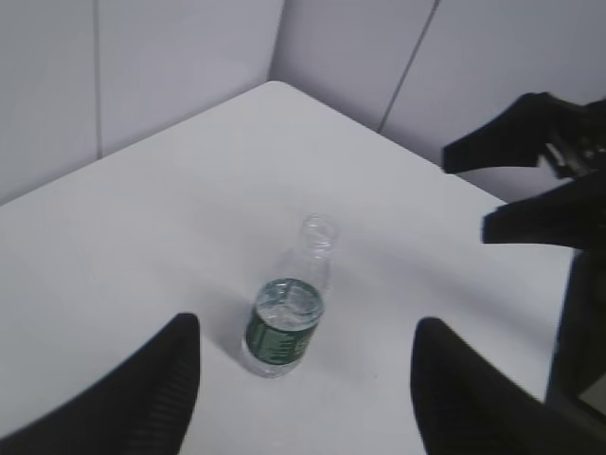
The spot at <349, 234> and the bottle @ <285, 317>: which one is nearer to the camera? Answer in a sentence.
The nearer one is the bottle @ <285, 317>.

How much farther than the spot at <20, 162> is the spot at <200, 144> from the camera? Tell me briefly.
by 15.7 cm

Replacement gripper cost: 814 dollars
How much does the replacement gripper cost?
814 dollars

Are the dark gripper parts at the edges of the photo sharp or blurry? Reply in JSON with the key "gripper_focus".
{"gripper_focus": "blurry"}

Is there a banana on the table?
No, there is no banana on the table.

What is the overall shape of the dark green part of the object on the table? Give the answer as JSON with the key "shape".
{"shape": "cylindrical"}

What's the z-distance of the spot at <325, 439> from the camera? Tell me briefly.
40.5 cm from the camera.

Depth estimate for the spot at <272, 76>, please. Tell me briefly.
Roughly 94.2 cm from the viewpoint.

